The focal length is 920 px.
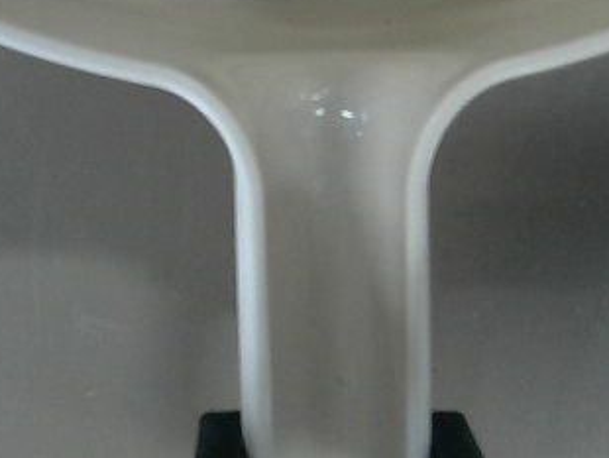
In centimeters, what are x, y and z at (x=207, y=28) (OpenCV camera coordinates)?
(-1.9, -3.8, 17.6)

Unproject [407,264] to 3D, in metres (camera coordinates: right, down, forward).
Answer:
(0.016, 0.006, 0.144)

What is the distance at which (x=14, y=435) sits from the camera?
0.754ft

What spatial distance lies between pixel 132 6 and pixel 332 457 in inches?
3.86

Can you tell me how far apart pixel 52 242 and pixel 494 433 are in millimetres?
121

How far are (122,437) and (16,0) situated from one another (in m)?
0.118

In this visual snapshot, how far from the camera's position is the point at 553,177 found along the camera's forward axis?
0.219m

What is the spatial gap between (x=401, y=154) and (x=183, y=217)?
0.280ft

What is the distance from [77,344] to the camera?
22.4 centimetres

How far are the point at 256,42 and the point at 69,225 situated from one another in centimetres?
7.9

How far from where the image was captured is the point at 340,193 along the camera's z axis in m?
0.147

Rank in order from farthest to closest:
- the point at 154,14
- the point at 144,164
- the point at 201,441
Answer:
1. the point at 144,164
2. the point at 154,14
3. the point at 201,441

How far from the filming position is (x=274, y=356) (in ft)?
0.475

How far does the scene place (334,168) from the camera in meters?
0.147

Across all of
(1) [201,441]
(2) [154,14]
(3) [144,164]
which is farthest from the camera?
(3) [144,164]

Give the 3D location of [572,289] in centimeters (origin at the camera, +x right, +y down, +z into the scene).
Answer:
(6.5, 1.5, 22.7)

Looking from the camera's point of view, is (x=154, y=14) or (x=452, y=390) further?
(x=452, y=390)

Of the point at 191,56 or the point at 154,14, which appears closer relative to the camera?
the point at 191,56

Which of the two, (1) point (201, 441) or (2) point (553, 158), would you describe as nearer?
(1) point (201, 441)

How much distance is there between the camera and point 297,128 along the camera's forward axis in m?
0.146

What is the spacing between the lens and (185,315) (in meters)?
0.223

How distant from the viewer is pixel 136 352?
225 millimetres
